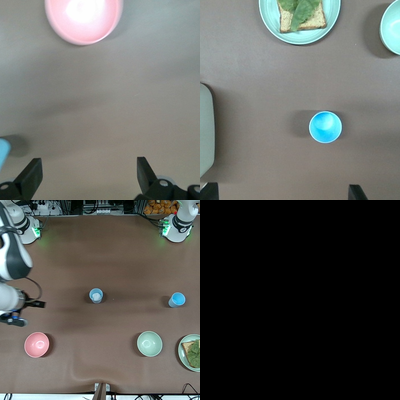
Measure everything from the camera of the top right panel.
Query: Under 99 centimetres from my fingertips to the toaster-end blue cup at column 326, row 127?
Result: yes
